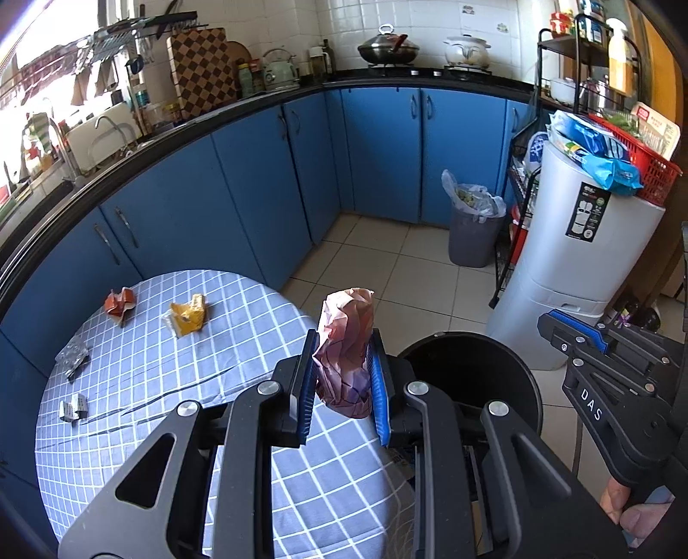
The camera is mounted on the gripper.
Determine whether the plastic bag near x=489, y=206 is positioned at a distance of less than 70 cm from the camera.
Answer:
no
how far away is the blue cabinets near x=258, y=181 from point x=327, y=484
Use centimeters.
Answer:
88.3
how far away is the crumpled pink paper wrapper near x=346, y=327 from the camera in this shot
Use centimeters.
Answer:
9.6
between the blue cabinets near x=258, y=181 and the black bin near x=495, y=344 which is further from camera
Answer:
blue cabinets
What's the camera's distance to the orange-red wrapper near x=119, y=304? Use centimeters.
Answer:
30.9
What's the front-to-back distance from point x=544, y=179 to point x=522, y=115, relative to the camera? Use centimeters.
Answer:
28.9
